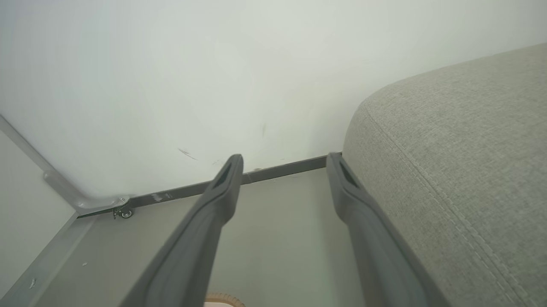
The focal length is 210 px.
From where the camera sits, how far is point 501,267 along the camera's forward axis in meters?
0.126

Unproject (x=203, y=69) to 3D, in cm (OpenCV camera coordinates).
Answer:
(-18.9, -25.6, 53.4)

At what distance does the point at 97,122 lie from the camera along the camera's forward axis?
0.615 meters

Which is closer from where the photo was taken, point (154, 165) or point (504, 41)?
point (504, 41)

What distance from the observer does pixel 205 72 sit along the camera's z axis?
54.0cm

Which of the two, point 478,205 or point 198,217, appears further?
point 478,205

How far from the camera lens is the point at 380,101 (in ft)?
0.968

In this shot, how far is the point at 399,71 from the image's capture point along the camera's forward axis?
0.547 m

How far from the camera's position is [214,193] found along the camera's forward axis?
0.088 metres

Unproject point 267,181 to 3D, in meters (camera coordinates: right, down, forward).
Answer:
(-0.035, 0.044, 0.761)

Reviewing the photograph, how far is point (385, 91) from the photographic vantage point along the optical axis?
12.28 inches

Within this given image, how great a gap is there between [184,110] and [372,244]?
64.1 centimetres

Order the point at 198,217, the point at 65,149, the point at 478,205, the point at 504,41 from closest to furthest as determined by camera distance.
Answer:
the point at 198,217 → the point at 478,205 → the point at 504,41 → the point at 65,149

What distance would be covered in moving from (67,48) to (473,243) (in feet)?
2.730

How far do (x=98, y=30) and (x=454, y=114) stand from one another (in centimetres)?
71.3

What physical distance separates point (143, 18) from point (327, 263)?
71.1cm

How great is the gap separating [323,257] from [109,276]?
62.8 centimetres

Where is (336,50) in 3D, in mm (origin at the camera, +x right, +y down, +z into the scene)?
(145, -290, 514)

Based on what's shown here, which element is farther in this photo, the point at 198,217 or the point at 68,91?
the point at 68,91

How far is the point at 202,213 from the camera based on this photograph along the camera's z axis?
79 mm

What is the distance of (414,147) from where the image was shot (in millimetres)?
211

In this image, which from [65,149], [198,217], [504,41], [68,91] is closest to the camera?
[198,217]

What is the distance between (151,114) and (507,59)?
2.461ft
